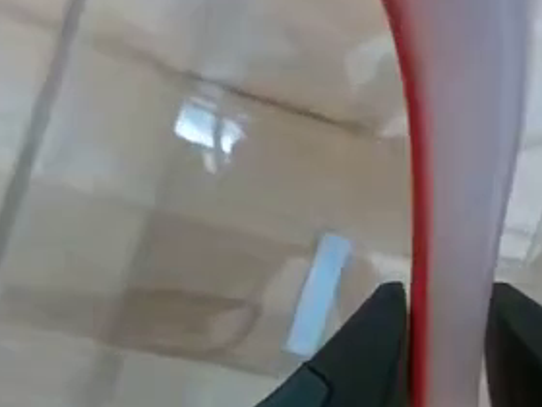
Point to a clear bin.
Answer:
[74,156]

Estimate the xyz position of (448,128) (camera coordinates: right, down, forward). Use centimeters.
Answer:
(2.5, -1.1, 8.8)

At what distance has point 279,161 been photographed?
0.193 metres

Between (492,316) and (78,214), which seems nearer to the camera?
(492,316)

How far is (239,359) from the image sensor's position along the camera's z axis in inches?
8.04

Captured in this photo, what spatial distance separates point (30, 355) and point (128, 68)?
0.298 ft

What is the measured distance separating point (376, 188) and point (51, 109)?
0.313 ft

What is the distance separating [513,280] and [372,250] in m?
0.049

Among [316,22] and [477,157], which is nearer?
[477,157]

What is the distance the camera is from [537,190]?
193 millimetres

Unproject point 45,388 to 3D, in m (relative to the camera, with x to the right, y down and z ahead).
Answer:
(-0.067, 0.056, 0.207)

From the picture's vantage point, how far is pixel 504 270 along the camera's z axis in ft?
0.649

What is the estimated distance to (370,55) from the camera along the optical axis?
186 millimetres

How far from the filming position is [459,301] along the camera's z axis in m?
0.090

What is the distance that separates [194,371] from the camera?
205 mm

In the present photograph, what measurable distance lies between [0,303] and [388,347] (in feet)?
0.510

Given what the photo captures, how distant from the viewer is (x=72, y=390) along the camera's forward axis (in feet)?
0.680
